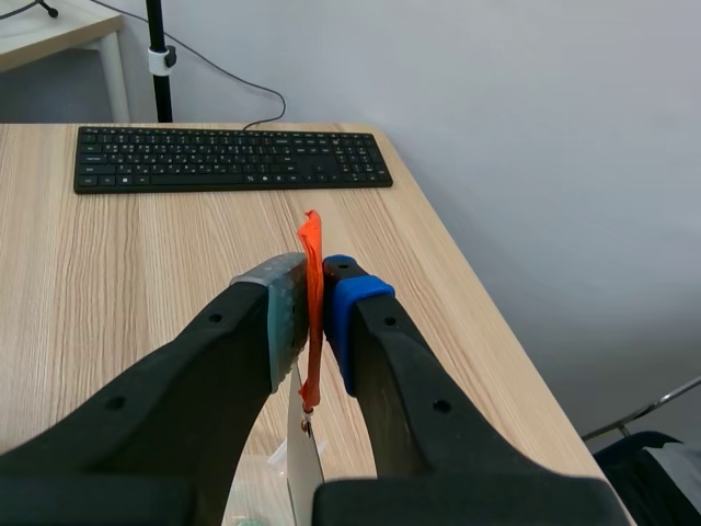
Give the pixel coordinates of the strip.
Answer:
(303, 466)

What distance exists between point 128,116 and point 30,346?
0.702 metres

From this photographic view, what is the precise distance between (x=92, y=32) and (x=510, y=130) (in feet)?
2.448

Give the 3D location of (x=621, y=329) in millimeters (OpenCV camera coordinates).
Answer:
(510, 132, 817)

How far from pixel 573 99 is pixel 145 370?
26.95 inches

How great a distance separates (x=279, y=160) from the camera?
60.4 cm

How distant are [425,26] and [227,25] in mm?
346

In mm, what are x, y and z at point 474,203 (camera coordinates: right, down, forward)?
(211, -103, 766)

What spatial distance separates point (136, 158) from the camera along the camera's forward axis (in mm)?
541

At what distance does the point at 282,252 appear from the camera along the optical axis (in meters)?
0.517

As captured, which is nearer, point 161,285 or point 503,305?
point 161,285

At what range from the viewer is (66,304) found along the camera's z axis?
0.411 metres

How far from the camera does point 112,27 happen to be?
2.575 ft

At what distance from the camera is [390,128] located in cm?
73.7

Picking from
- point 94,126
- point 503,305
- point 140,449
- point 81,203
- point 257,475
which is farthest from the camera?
point 503,305

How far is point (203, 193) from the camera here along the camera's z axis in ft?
1.806

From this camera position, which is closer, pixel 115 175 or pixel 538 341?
pixel 115 175

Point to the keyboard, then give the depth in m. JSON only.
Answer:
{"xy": [231, 159], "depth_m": 0.582}

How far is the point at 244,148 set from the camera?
23.70 inches
